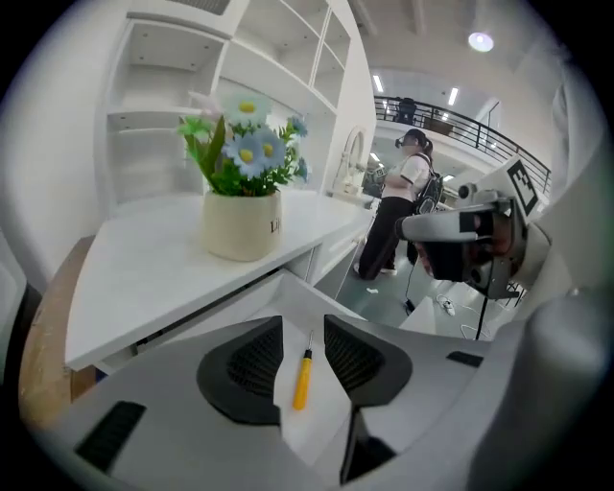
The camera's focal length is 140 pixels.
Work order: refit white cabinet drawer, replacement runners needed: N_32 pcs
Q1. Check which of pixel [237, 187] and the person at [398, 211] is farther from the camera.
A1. person at [398, 211]

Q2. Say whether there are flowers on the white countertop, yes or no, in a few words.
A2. Yes, there are flowers.

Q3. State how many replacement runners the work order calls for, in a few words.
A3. N_32 pcs

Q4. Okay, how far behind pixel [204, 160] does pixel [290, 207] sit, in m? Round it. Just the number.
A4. 0.34

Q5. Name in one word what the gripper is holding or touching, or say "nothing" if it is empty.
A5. Nothing

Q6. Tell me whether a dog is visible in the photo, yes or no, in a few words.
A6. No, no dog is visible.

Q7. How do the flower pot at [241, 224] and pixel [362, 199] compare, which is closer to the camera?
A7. flower pot at [241, 224]

